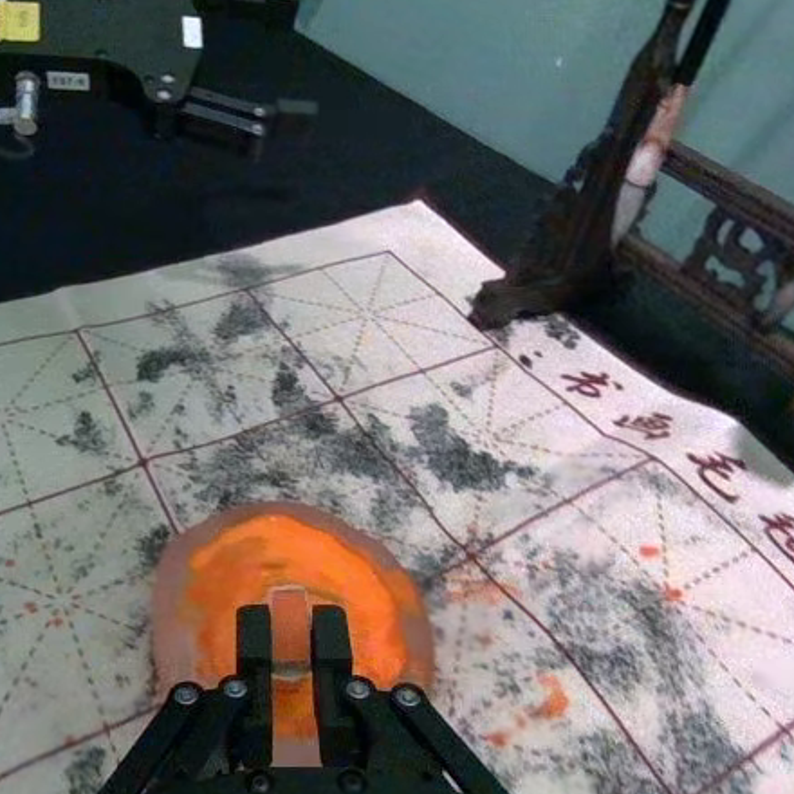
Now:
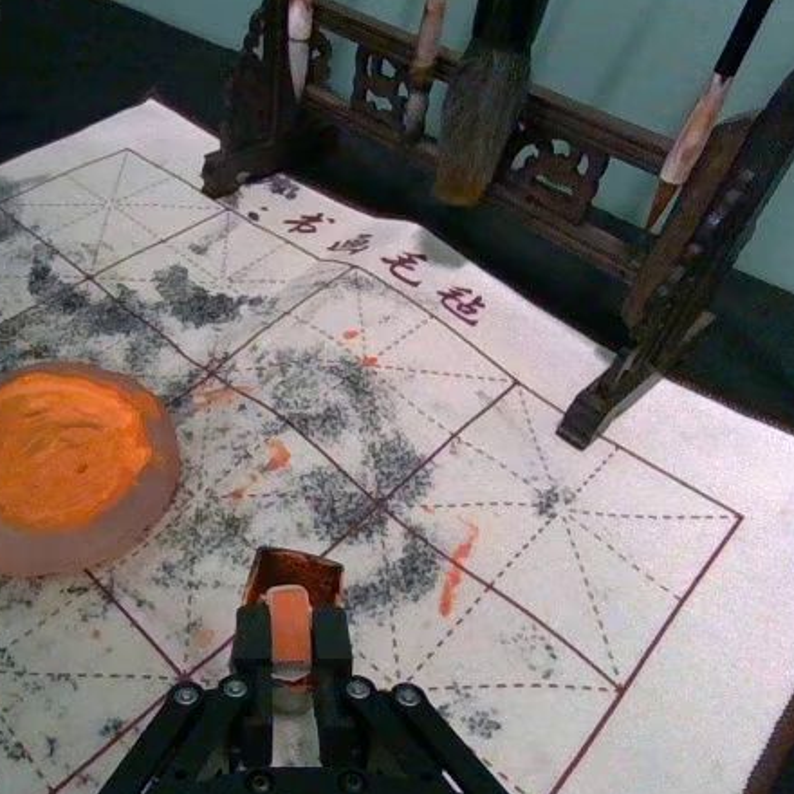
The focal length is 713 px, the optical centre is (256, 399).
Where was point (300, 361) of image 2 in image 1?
[585, 573]
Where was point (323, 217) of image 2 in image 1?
[609, 380]
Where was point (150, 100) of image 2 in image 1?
[418, 201]
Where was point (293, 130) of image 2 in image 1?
[588, 273]
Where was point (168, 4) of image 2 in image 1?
[445, 98]
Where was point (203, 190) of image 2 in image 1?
[469, 317]
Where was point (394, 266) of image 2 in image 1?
[703, 468]
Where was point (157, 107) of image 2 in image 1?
[425, 210]
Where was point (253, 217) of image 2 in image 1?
[525, 362]
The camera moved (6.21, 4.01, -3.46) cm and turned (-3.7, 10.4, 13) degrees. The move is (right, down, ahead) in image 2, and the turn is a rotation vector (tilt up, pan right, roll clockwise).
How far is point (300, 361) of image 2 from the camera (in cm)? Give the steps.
Match in image 1: (585, 573)
Lens distortion: small
With the camera's turn undone = (585, 573) rotated by (3.7, -10.4, -13) degrees = (460, 457)
Parallax in x = 460 - 300 = 160 px
Pixels from centre = 460 - 256 = 204 px
Depth = (focal length * move right - pixels from centre * move ahead) / parallax = (713 * 6.21 - 204 * (-3.46)) / 160 = (4427.73 - (-705.84)) / 160 = 5133.57 / 160 = 32.1 cm
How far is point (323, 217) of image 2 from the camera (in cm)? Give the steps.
Match in image 1: (609, 380)
Lens distortion: small
With the camera's turn undone = (609, 380) rotated by (3.7, -10.4, -13) degrees = (445, 277)
Parallax in x = 445 - 323 = 122 px
Pixels from centre = 445 - 256 = 189 px
Depth = (focal length * move right - pixels from centre * move ahead) / parallax = (713 * 6.21 - 189 * (-3.46)) / 122 = (4427.73 - (-653.94)) / 122 = 5081.67 / 122 = 41.7 cm
